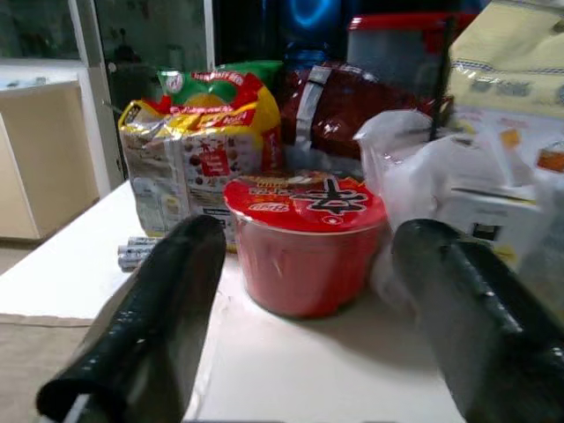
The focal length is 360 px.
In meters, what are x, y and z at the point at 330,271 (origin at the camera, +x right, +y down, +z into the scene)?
(0.035, 0.046, 0.252)

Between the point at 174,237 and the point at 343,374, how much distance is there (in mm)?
192

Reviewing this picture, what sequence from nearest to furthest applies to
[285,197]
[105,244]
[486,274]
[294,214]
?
[486,274], [294,214], [285,197], [105,244]

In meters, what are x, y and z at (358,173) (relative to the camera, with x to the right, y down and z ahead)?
(0.071, -0.032, 0.328)

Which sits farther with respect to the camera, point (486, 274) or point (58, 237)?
point (58, 237)

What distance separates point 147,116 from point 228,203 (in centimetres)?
15.8

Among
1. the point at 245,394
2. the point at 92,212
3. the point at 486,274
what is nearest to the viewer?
the point at 486,274

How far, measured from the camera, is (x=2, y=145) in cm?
139.5

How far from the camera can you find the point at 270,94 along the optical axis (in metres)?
0.357

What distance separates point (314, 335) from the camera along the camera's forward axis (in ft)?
0.858

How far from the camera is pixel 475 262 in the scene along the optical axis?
6.9 cm

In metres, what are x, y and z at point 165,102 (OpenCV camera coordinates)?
(-0.122, -0.111, 0.373)

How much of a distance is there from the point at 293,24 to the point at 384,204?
0.285 meters

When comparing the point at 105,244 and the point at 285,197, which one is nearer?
the point at 285,197

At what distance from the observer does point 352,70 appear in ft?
1.107

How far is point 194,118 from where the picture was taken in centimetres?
34.2

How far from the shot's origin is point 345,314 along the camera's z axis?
28.1 cm

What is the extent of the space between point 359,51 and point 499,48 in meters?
0.136

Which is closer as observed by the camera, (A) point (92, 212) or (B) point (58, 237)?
(B) point (58, 237)

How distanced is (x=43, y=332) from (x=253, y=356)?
0.152m

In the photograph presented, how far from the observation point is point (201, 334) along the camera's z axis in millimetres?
80

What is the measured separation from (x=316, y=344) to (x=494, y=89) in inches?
9.19

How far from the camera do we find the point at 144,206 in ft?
1.216
